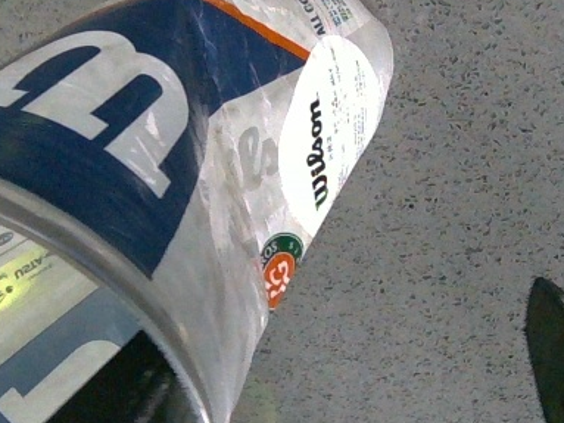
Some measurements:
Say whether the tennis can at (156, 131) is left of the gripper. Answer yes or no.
Yes

